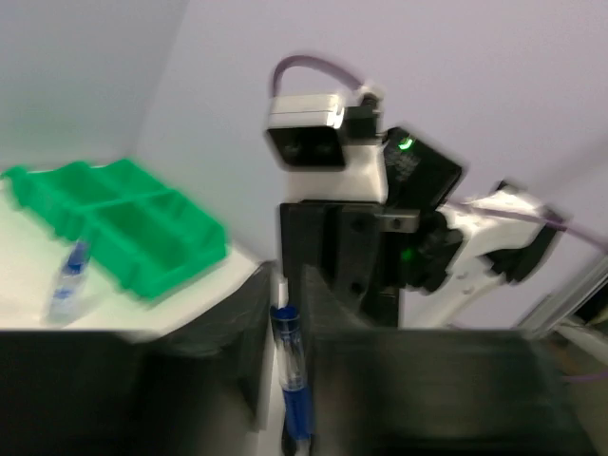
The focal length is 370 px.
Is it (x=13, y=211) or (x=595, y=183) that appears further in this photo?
(x=595, y=183)

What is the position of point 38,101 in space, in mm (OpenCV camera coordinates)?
(-488, -240, 678)

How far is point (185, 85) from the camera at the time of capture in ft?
2.876

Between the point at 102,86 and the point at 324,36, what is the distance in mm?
475

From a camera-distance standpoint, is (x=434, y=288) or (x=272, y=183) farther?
(x=272, y=183)

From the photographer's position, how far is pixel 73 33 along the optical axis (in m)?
0.658

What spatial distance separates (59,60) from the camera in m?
0.667

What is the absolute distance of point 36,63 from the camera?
63.6cm

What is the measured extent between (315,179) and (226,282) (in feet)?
1.822

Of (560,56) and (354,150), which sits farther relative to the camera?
(560,56)

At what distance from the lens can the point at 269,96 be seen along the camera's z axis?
813mm

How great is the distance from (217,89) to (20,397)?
90.5 centimetres

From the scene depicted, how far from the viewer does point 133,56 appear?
2.612ft

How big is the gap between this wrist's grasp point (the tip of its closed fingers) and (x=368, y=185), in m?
0.080

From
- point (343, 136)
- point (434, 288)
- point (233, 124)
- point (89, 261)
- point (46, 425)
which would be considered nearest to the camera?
point (46, 425)

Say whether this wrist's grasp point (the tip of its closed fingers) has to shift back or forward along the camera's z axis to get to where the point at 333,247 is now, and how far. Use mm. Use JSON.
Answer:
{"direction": "forward", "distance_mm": 50}

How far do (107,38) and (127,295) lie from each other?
0.511m

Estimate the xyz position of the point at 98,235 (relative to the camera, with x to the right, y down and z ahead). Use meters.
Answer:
(-0.323, 0.006, 0.582)

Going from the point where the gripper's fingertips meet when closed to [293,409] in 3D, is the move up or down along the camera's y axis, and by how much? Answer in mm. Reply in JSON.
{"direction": "down", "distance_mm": 52}

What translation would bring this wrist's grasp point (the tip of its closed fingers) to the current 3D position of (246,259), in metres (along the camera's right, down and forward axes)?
(-0.122, 0.047, 0.686)

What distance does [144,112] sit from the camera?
93.2 centimetres

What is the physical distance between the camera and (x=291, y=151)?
0.210m

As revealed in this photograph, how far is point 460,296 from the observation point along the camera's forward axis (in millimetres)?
506

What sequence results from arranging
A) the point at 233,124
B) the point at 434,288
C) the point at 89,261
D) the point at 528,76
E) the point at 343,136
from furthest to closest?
1. the point at 233,124
2. the point at 528,76
3. the point at 89,261
4. the point at 434,288
5. the point at 343,136

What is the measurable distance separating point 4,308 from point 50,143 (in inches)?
17.05

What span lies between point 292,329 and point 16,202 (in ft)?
2.248

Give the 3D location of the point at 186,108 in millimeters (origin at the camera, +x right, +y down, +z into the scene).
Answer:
(-281, -294, 891)
